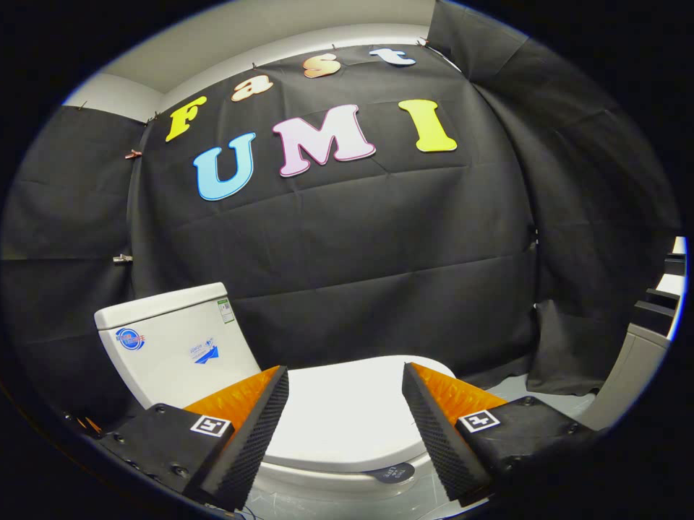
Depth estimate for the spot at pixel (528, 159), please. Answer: Approximately 62.5cm.
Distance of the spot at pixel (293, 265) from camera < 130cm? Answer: Yep.
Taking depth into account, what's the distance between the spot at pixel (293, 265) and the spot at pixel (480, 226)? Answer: Approximately 67.7cm.
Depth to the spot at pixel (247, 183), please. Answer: Approximately 82.7cm.
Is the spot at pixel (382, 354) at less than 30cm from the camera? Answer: Nope.
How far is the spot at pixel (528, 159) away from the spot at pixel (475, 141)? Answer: Approximately 23.3cm.
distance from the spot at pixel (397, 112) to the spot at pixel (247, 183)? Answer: Approximately 67.5cm.
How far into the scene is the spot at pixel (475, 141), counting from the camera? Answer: Approximately 71.3cm.
